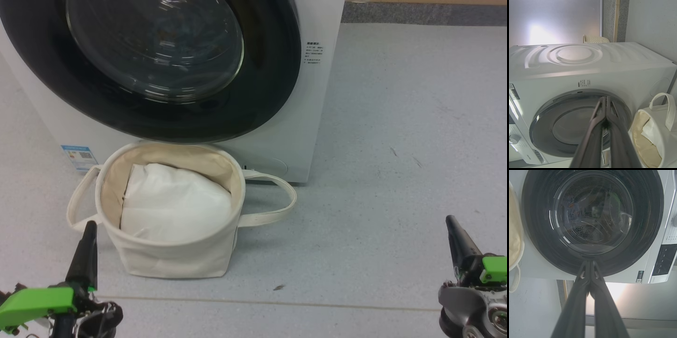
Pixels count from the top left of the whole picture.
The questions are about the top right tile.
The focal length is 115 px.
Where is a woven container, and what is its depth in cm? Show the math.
Location: (594, 39)
Opposite edges: (583, 38), (607, 38)
Apparent size = 607 - 583 = 24 px
Physical size ≈ 20.1 cm
Distance from the camera = focal length * physical size / apparent size = 115 * 20.1 / 24 = 96.3 cm
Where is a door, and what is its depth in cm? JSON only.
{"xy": [546, 130], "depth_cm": 48.4}
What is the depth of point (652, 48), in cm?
64.1
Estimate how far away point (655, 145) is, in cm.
56.2
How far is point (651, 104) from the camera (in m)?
0.455
